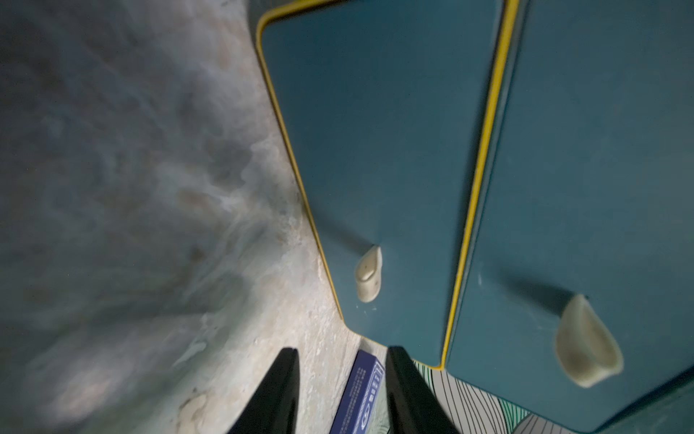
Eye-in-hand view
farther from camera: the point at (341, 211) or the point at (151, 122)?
point at (341, 211)

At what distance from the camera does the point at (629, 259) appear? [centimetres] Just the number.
6.7

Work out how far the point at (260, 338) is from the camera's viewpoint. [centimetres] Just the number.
11.3

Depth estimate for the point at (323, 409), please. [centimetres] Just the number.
19.0

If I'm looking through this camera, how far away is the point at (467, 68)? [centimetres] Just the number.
5.9

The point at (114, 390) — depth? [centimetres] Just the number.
6.5

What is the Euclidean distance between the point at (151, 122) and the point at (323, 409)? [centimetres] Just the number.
20.8

